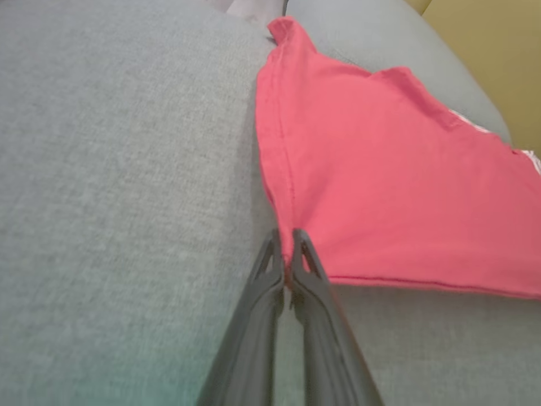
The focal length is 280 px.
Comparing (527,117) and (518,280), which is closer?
(518,280)

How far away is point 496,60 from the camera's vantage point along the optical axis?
82.2 centimetres

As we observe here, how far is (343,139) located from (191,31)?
16.9 cm

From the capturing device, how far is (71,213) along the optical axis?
0.122m

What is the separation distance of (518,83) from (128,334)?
1.046 metres

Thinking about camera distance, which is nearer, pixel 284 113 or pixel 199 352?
pixel 199 352

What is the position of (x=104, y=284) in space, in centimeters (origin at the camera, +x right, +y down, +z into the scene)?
(-6.7, 3.3, 11.2)

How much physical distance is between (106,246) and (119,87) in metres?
0.107

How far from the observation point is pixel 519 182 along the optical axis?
10.08 inches

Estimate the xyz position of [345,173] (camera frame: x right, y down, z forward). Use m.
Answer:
(0.050, -0.019, 0.182)

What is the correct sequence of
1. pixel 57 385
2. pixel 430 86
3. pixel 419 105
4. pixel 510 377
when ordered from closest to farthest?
pixel 57 385 < pixel 510 377 < pixel 419 105 < pixel 430 86

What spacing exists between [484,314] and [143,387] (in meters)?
0.204

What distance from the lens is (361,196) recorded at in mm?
173

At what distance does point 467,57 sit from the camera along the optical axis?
37.09 inches

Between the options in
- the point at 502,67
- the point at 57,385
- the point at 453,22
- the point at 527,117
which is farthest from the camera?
the point at 453,22

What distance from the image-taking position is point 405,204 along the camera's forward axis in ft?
0.597

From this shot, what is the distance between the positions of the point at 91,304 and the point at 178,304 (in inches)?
1.27

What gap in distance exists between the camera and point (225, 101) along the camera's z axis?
0.200m

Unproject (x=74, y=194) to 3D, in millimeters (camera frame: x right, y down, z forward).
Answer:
(-88, -4, 127)

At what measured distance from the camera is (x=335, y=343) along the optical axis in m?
0.060

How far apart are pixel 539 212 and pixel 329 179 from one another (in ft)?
0.724

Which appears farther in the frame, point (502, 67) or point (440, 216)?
point (502, 67)

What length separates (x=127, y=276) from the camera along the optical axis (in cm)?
11.6
